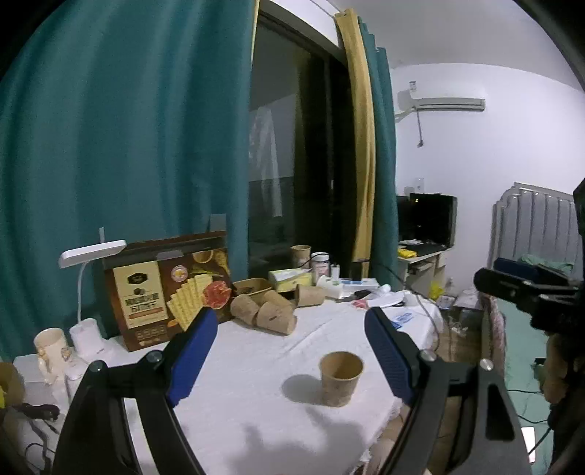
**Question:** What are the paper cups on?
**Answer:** a white table

**Question:** Estimate depth: the surface at 190,365. [cm] Digits only.
**Answer:** 7.7

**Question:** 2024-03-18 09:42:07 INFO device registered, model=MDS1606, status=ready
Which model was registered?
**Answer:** MDS1606

**Question:** Find the depth of the desk located at 255,365. [cm] Digits only.
**Answer:** 42.5

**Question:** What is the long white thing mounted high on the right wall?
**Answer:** an air conditioner

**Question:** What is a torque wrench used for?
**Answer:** It tightens bolts or nuts to a set torque.

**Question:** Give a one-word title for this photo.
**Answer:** Workspace

**Question:** Give an estimate of the distance between the desk located at 255,365 and the surface at 215,413. [cm] Digits only.
**Answer:** 15.1

